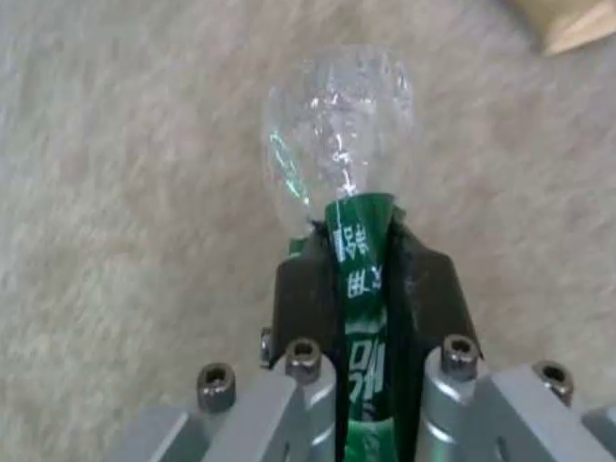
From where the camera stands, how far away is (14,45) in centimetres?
26.4

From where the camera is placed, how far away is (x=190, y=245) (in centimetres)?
23.9

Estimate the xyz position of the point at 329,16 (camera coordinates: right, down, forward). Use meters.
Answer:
(0.012, -0.092, 0.258)

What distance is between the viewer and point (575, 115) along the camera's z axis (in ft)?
0.791

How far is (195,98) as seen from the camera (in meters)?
0.254

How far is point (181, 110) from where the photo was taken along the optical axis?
0.253 metres

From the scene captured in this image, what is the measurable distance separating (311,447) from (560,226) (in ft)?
0.655

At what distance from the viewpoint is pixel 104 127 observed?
0.253m

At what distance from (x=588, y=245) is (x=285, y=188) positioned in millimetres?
183

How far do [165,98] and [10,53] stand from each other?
0.096 m

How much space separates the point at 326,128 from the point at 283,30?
148 mm

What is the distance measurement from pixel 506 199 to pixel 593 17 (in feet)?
0.277

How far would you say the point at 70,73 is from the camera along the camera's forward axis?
260 millimetres

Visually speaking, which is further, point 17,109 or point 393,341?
point 17,109

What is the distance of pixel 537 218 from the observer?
0.764 ft

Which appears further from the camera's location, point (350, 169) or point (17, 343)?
point (17, 343)

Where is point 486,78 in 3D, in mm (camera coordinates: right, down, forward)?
(99, -63, 247)

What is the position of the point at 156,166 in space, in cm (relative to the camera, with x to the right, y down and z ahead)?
(-8.4, -2.7, 24.7)

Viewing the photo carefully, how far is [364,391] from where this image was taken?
113 millimetres

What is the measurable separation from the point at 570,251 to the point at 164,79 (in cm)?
23.2

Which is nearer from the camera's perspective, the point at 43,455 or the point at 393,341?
the point at 393,341
